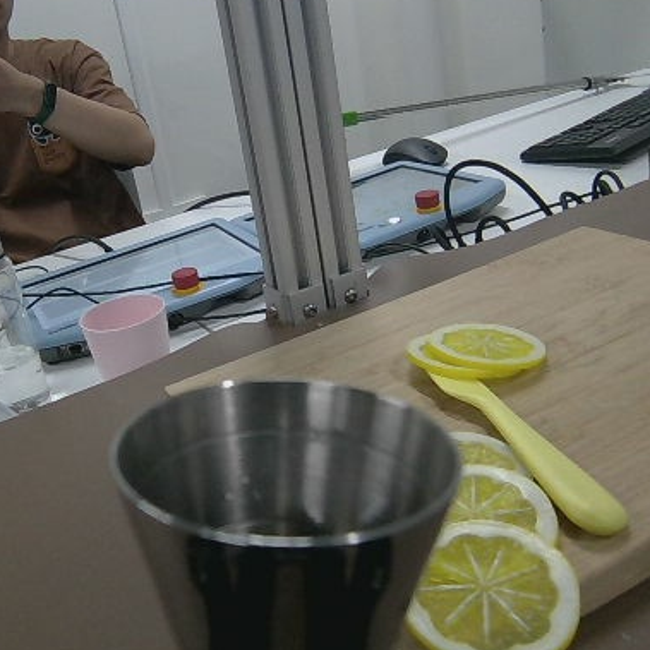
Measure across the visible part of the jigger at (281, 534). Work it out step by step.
True span ≈ 5.6 cm
Opposite edges: (136, 534), (436, 534)
Span in the image = 436 - 136 = 300 px
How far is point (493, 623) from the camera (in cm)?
25.4
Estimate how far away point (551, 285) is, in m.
0.486
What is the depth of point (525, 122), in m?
1.383
